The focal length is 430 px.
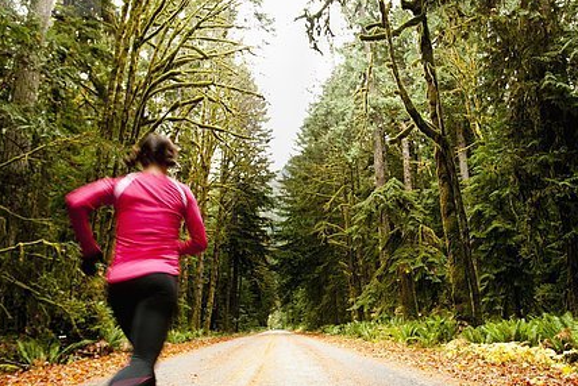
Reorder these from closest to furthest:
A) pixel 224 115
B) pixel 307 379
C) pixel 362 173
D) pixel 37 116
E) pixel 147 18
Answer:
pixel 307 379 < pixel 37 116 < pixel 147 18 < pixel 224 115 < pixel 362 173

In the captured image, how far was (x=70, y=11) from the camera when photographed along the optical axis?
10.2 metres

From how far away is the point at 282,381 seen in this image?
620 centimetres

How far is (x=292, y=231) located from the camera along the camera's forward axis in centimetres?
3218

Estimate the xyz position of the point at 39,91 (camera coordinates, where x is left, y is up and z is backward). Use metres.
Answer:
(5.59, 2.30, -9.81)

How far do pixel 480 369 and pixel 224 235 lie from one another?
1966 cm

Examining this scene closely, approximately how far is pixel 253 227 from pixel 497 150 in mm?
20713

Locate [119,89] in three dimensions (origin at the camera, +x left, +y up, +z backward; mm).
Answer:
(4554, 2789, -11696)

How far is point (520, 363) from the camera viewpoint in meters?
7.22

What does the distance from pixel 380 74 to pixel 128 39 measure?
9686 mm

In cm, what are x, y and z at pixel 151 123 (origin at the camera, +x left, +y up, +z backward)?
(407, 208, -1292)

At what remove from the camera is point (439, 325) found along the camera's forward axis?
11.4m

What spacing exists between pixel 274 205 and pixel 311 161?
4.18 metres

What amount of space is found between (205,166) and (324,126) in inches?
433

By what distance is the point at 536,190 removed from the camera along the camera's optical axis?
8998mm

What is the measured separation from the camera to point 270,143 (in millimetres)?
24113

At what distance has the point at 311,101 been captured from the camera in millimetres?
30301

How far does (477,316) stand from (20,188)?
34.4 ft

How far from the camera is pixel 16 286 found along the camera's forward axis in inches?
312

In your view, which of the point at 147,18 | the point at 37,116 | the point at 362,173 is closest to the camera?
the point at 37,116

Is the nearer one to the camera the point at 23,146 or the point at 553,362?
the point at 553,362

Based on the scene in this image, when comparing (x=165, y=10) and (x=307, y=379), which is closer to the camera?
(x=307, y=379)

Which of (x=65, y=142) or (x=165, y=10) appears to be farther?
(x=165, y=10)
